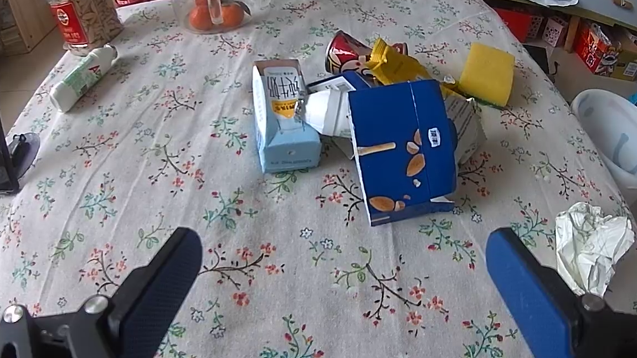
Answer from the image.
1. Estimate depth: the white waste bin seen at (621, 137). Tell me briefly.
43.3 centimetres or so.
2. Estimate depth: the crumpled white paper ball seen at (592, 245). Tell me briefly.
18.4 centimetres or so.
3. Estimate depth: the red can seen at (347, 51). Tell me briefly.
34.9 centimetres or so.
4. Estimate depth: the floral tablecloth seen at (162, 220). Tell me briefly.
24.2 centimetres or so.
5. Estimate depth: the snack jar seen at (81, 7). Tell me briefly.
37.0 centimetres or so.
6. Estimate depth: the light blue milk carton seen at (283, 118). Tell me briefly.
28.8 centimetres or so.
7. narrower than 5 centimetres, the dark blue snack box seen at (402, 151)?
No
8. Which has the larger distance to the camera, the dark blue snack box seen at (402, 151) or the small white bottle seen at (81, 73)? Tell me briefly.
the small white bottle
